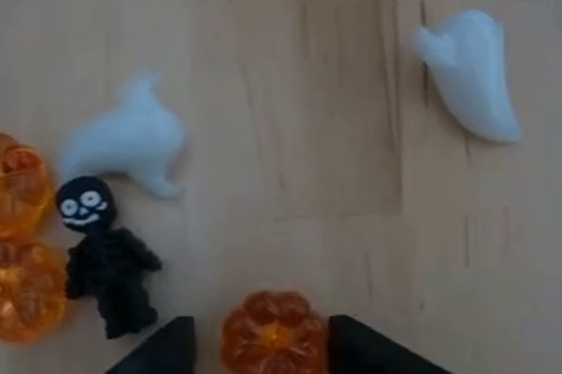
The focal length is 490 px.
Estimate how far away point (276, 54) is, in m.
0.114
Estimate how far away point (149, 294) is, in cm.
11.1
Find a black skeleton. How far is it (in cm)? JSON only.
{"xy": [111, 257], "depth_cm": 10.2}
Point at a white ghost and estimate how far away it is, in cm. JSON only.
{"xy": [124, 136], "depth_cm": 10.4}
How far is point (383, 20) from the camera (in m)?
0.115
